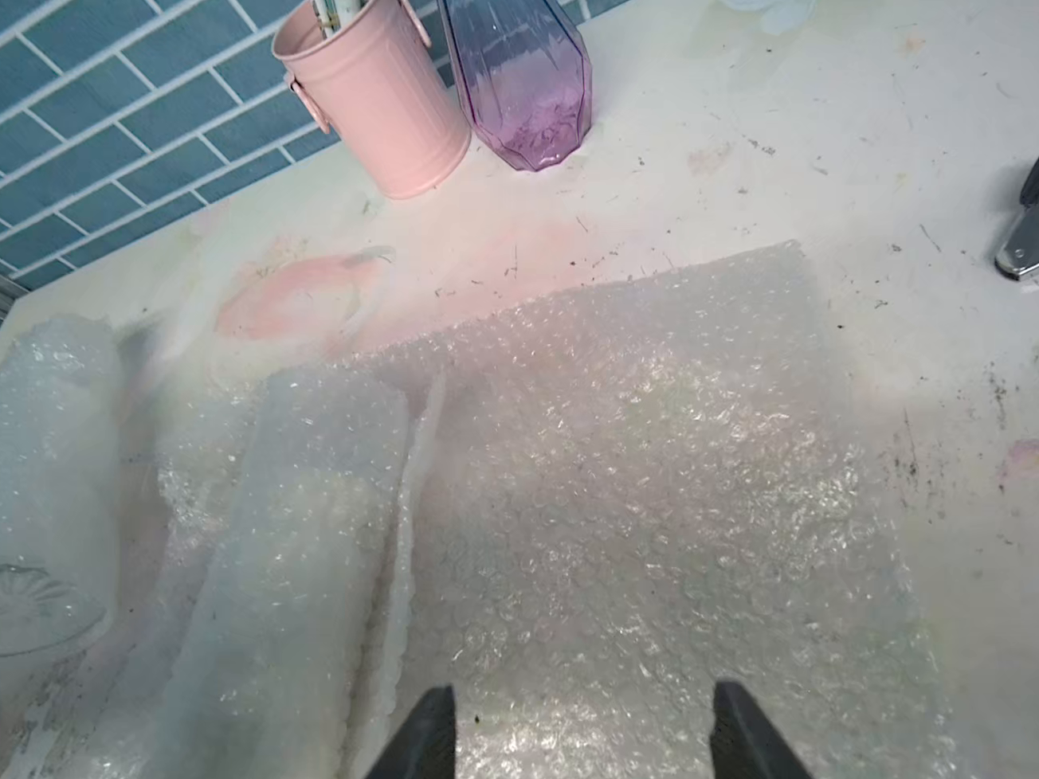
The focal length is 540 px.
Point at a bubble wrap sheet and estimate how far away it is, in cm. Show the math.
Position in the image: (654, 546)
Edge pixels: (398, 699), (887, 536)
Apparent size = √((887 - 398)² + (699 - 536)²) = 515 px
True size ≈ 22.1 cm
Distance = focal length × true size / apparent size = 540 × 22.1 / 515 = 23.2 cm
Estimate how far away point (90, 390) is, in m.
0.404
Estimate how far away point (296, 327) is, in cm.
42.2
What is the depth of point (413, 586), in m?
0.272
